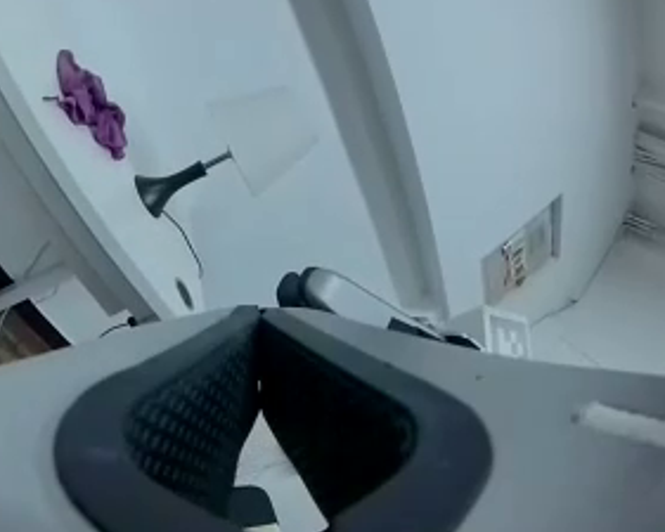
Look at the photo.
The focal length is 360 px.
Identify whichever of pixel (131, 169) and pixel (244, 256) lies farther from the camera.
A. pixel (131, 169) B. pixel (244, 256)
B
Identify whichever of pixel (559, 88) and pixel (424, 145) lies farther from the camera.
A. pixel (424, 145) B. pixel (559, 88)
B
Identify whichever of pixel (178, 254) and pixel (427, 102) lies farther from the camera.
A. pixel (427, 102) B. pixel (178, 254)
A
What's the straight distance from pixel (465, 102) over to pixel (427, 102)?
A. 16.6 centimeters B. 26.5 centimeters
A
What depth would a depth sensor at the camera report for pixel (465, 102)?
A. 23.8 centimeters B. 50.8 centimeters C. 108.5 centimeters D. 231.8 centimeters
C
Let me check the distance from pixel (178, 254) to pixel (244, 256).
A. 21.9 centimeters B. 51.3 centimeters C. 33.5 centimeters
B
